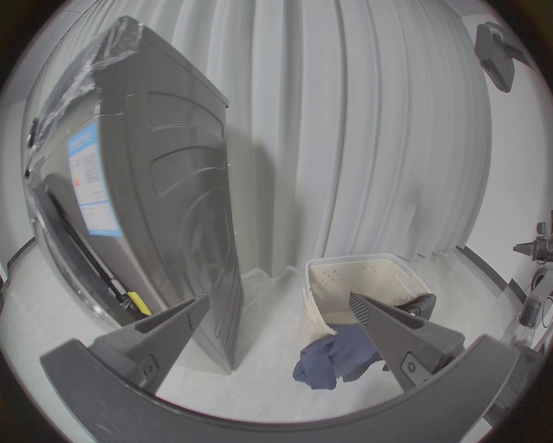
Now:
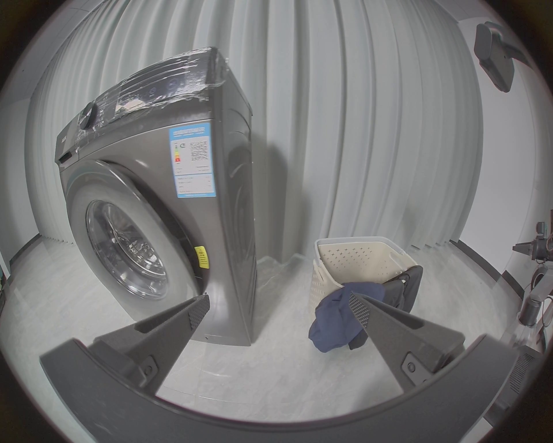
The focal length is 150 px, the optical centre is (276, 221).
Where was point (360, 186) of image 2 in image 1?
[363, 190]
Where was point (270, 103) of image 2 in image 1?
[256, 93]
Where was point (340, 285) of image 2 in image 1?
[332, 332]
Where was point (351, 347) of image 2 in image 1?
[344, 380]
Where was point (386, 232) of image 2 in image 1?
[390, 241]
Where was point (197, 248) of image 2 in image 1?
[130, 294]
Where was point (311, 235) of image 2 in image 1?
[305, 247]
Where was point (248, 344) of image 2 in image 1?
[228, 373]
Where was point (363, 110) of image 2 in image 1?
[367, 100]
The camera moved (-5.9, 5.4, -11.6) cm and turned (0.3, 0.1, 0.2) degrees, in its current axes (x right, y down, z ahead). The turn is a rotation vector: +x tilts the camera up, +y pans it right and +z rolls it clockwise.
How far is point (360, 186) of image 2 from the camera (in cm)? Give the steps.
Same point in image 1: (363, 190)
Lens distortion: too large to triangulate
Depth: about 74.2 cm
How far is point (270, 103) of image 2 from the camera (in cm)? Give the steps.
Same point in image 1: (256, 93)
Lens distortion: too large to triangulate
Depth: about 61.7 cm
